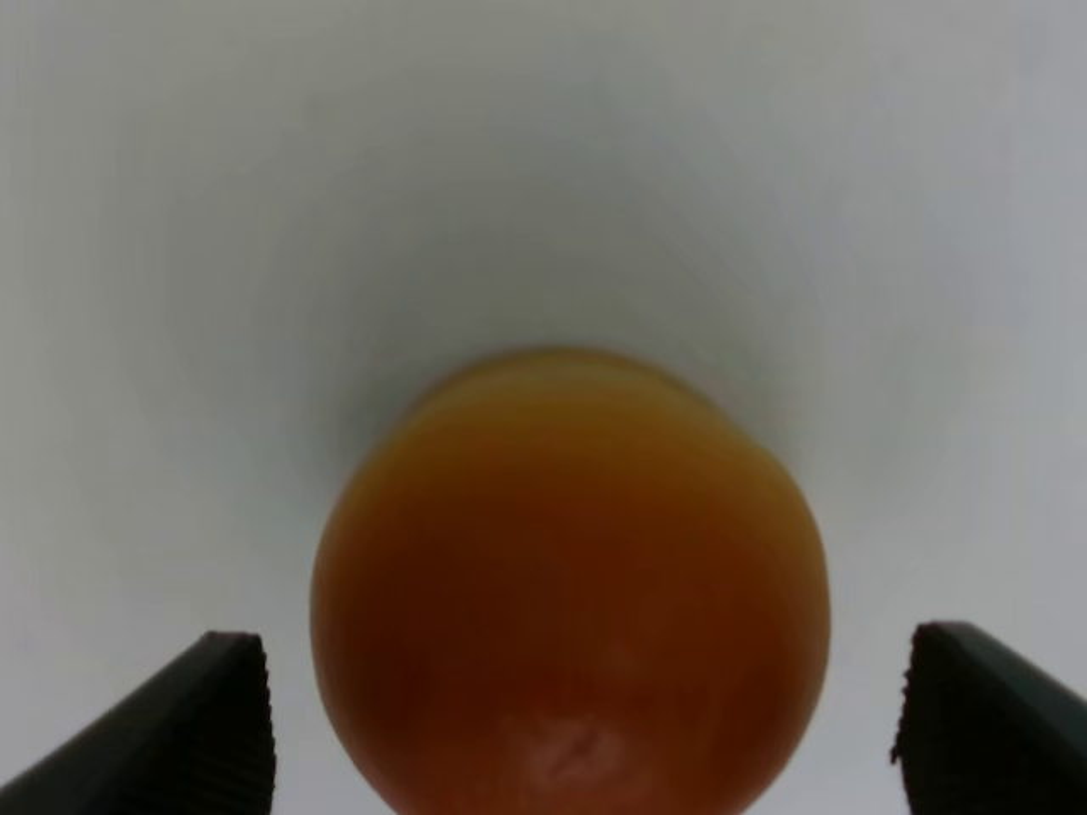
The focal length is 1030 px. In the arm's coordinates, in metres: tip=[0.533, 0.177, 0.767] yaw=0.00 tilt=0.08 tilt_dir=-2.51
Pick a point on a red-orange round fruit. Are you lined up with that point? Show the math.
Red-orange round fruit: pixel (569, 586)
Going straight down, the gripper lands at: (581, 665)
Offset right in the image ≈ -0.002 m
Offset up in the image ≈ 0.014 m
Image right, in the arm's axes = (cos(yaw), sin(yaw)) = (cos(0.00), sin(0.00)) = (1.000, 0.000)
Image up, in the arm's axes = (-sin(yaw), cos(yaw)) = (0.000, 1.000)
Move = offset right × image right + offset up × image up = -0.002 × (1.000, 0.000) + 0.014 × (0.000, 1.000) = (-0.002, 0.014) m
Target = tip + move = (0.533, 0.177) + (-0.002, 0.014) = (0.531, 0.191) m
Distance to move = √((-0.002)² + 0.014²) = 0.014 m
Lined up (within 0.02 m)? 0.014 < 0.02, so yes
